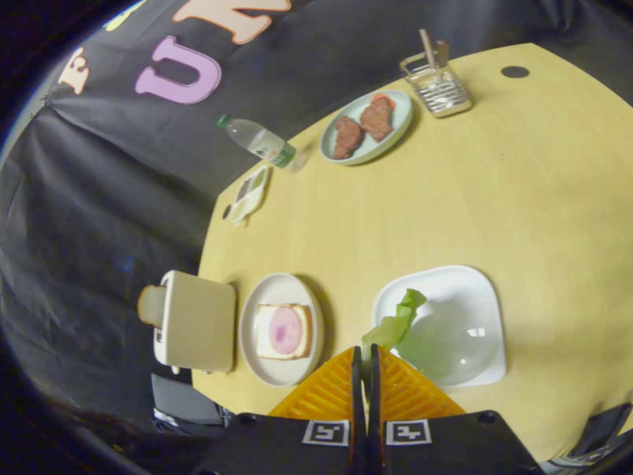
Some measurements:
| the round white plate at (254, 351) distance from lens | 42 cm. |
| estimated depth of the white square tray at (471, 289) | 22 cm. |
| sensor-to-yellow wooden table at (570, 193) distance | 18 cm. |
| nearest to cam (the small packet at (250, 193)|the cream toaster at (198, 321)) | The cream toaster. |
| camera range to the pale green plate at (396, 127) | 40 cm. |
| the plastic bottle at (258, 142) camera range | 51 cm. |
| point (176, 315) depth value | 44 cm. |
